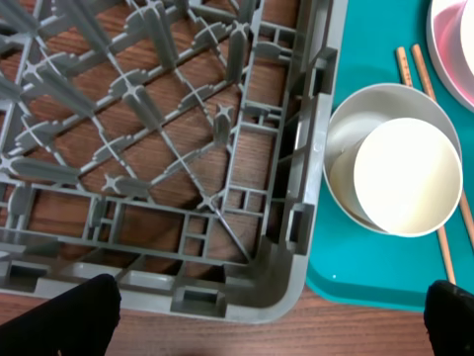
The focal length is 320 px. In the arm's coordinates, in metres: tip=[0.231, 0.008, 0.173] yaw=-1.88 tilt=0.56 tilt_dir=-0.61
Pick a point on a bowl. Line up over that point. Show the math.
Bowl: at (381, 103)
Where the gripper would land: (234, 236)
Offset right in the image ≈ 0.118 m
Offset up in the image ≈ 0.110 m
Image right, in the arm's axes = (cos(yaw), sin(yaw)) = (cos(-1.88), sin(-1.88)) = (-0.304, -0.953)
Image up, in the arm's axes = (-sin(yaw), cos(yaw)) = (0.953, -0.304)
Move = offset right × image right + offset up × image up = 0.118 × (-0.304, -0.953) + 0.110 × (0.953, -0.304) = (0.069, -0.146) m
Target = tip + move = (0.231, 0.008) + (0.069, -0.146) = (0.300, -0.138) m
Length of the move = √(0.069² + (-0.146)²) = 0.161 m
Lined up already (within 0.02 m)? 0.161 ≥ 0.02, so no
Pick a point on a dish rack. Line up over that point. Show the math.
Dish rack: at (17, 260)
Where the gripper would land: (234, 236)
Offset right in the image ≈ -0.123 m
Offset up in the image ≈ -0.006 m
Image right, in the arm's axes = (cos(yaw), sin(yaw)) = (cos(-1.88), sin(-1.88)) = (-0.304, -0.953)
Image up, in the arm's axes = (-sin(yaw), cos(yaw)) = (0.953, -0.304)
Move = offset right × image right + offset up × image up = -0.123 × (-0.304, -0.953) + (-0.006) × (0.953, -0.304) = (0.032, 0.119) m
Target = tip + move = (0.231, 0.008) + (0.032, 0.119) = (0.263, 0.127) m
Length of the move = √(0.032² + 0.119²) = 0.123 m
Lined up already (within 0.02 m)? 0.123 ≥ 0.02, so no
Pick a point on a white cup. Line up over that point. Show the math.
White cup: at (396, 173)
Where the gripper would land: (234, 236)
Offset right in the image ≈ 0.099 m
Offset up in the image ≈ 0.046 m
Image right, in the arm's axes = (cos(yaw), sin(yaw)) = (cos(-1.88), sin(-1.88)) = (-0.304, -0.953)
Image up, in the arm's axes = (-sin(yaw), cos(yaw)) = (0.953, -0.304)
Move = offset right × image right + offset up × image up = 0.099 × (-0.304, -0.953) + 0.046 × (0.953, -0.304) = (0.014, -0.108) m
Target = tip + move = (0.231, 0.008) + (0.014, -0.108) = (0.245, -0.100) m
Length of the move = √(0.014² + (-0.108)²) = 0.109 m
Lined up already (within 0.02 m)? 0.109 ≥ 0.02, so no
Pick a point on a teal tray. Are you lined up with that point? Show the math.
Teal tray: at (374, 270)
Where the gripper would land: (234, 236)
Offset right in the image ≈ 0.127 m
Offset up in the image ≈ -0.033 m
Image right, in the arm's axes = (cos(yaw), sin(yaw)) = (cos(-1.88), sin(-1.88)) = (-0.304, -0.953)
Image up, in the arm's axes = (-sin(yaw), cos(yaw)) = (0.953, -0.304)
Move = offset right × image right + offset up × image up = 0.127 × (-0.304, -0.953) + (-0.033) × (0.953, -0.304) = (-0.070, -0.111) m
Target = tip + move = (0.231, 0.008) + (-0.070, -0.111) = (0.161, -0.103) m
Length of the move = √((-0.070)² + (-0.111)²) = 0.131 m
Lined up (within 0.02 m)? 0.131 ≥ 0.02, so no
